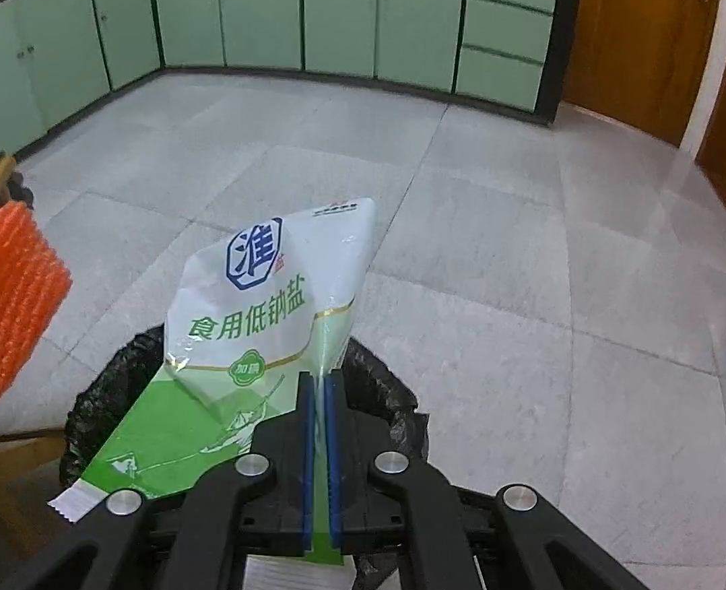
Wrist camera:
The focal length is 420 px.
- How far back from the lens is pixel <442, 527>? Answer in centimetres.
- The depth is 6.5 centimetres.
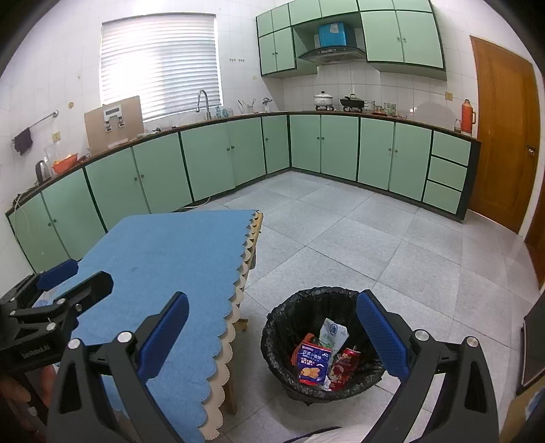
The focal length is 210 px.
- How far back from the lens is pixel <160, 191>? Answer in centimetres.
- The depth is 159.9 centimetres.
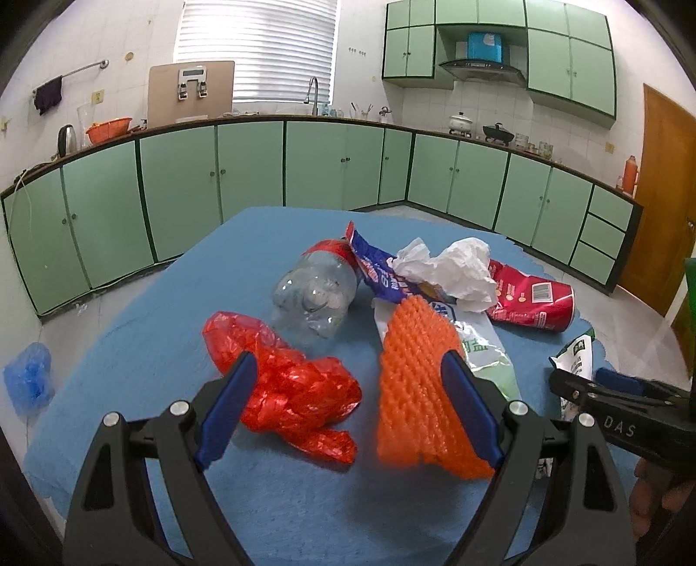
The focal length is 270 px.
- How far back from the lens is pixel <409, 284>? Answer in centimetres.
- The depth is 25.3 centimetres.
